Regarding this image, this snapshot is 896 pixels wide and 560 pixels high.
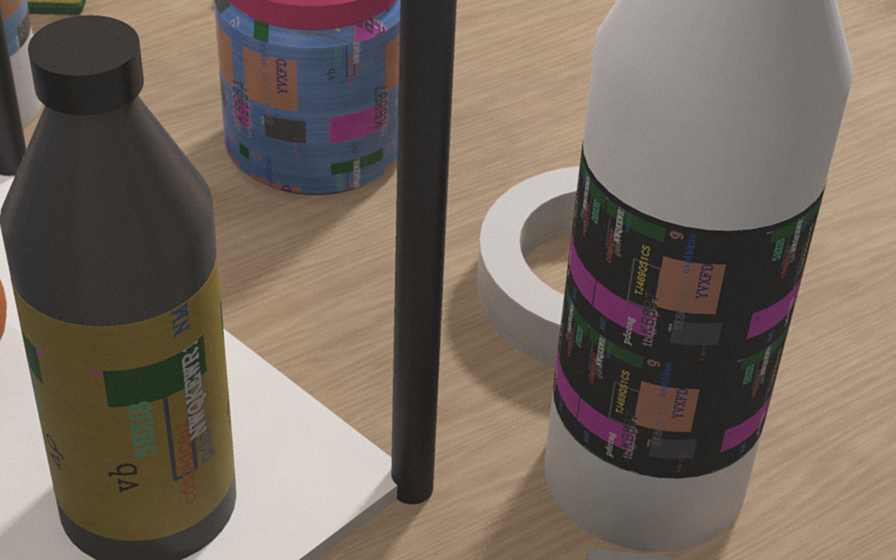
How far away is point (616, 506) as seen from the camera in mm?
536

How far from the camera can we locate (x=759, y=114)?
1.385 feet

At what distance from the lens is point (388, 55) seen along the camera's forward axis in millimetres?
654

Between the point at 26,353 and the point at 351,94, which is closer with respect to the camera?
the point at 26,353

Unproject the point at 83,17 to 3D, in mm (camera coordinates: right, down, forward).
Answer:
(-102, -73, 429)

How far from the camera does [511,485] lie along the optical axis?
0.57 meters

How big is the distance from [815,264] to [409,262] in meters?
0.26

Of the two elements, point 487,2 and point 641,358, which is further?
point 487,2

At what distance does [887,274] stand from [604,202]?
24.9 cm

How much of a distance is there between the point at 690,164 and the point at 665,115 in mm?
16

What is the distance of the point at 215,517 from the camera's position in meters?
0.53

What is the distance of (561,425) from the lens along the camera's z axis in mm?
540

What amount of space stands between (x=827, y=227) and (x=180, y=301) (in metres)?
0.34

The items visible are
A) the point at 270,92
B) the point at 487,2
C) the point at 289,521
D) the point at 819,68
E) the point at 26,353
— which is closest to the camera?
the point at 819,68

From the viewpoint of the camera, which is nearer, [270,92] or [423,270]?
[423,270]

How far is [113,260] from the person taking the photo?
433 mm

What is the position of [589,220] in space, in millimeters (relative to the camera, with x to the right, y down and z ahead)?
(44, -18, 475)

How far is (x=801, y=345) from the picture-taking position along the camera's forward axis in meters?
0.63

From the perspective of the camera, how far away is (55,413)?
48.0 centimetres

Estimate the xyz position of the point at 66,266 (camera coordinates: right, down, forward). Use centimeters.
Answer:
(-10.8, -0.4, 43.3)

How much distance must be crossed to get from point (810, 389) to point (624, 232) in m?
0.18

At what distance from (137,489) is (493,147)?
0.29 m

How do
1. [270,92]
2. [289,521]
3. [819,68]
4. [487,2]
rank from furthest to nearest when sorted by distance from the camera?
[487,2] > [270,92] > [289,521] > [819,68]
